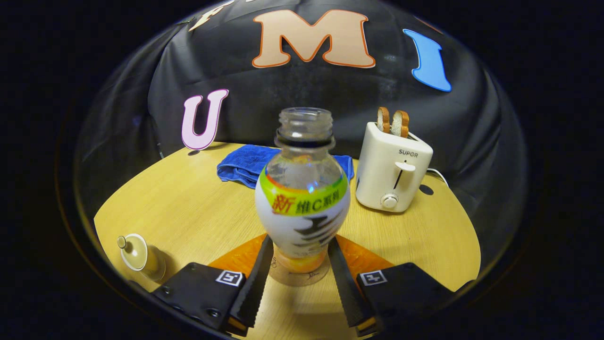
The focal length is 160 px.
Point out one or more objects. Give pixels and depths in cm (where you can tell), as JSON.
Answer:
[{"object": "white toaster", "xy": [394, 175], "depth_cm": 23.1}, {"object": "folded blue towel", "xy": [240, 165], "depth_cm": 35.5}, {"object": "round coaster", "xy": [295, 276], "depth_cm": 15.0}, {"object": "yellow wooden table", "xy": [188, 208], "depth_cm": 25.3}, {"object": "water bottle", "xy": [302, 198]}, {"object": "teacup", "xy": [139, 255]}]

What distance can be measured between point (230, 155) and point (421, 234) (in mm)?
538

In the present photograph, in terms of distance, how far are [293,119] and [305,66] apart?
1.455 feet

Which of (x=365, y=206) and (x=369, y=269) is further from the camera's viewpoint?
(x=365, y=206)

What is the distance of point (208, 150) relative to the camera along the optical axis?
53.9 cm

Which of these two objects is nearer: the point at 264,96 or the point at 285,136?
the point at 285,136

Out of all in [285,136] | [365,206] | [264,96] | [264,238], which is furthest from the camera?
[264,96]

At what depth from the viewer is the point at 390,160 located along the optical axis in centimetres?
22.3

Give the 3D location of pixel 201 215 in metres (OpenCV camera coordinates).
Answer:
(-0.199, 0.093, 0.241)

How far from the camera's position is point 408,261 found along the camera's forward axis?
0.536 ft

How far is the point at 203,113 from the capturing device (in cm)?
53.6

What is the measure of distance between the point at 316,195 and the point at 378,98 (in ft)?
1.446

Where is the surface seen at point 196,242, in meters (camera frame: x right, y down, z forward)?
(-0.181, 0.134, 0.183)

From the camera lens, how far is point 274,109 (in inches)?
18.76

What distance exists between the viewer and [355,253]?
3.99 inches

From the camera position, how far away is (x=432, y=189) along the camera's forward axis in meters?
0.346

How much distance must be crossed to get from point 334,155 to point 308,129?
0.452 m

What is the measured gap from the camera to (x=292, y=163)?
7.7 cm
